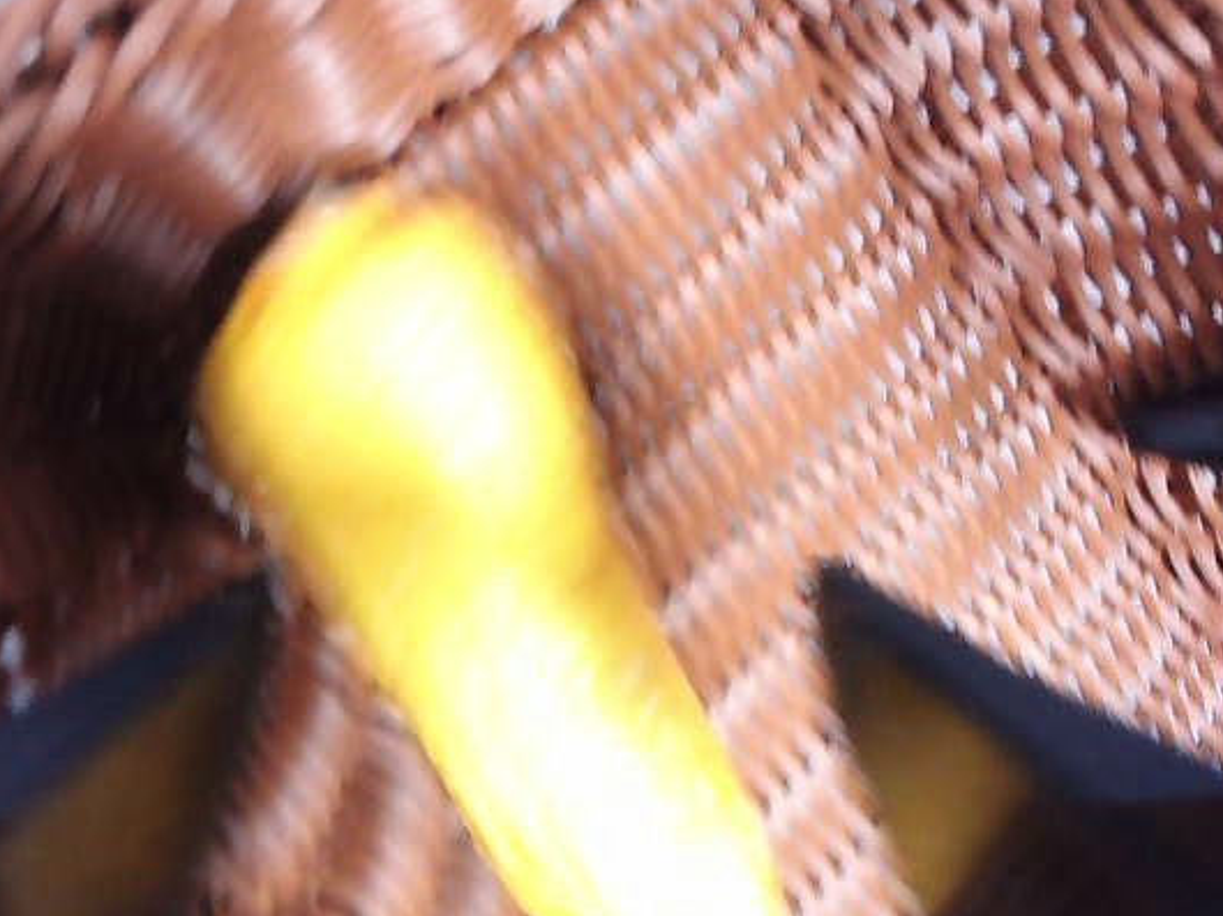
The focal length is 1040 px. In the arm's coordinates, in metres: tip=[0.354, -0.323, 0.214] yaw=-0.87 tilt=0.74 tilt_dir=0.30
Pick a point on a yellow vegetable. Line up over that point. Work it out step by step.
Yellow vegetable: at (458, 591)
Where the gripper would land: (404, 644)
Error right in the image ≈ 0.008 m
Error up in the image ≈ 0.010 m
Image right, in the arm's axes = (cos(yaw), sin(yaw)) = (cos(-0.87), sin(-0.87)) = (0.645, -0.764)
Image up, in the arm's axes = (-sin(yaw), cos(yaw)) = (0.764, 0.645)
Move = error right × image right + error up × image up = 0.008 × (0.645, -0.764) + 0.010 × (0.764, 0.645) = (0.013, 0.000) m
Target = tip + move = (0.354, -0.323) + (0.013, 0.000) = (0.367, -0.323) m
Length of the move = √(0.013² + 0.000²) = 0.013 m
Lined up before the move (within 0.02 m)? 0.013 < 0.02, so yes
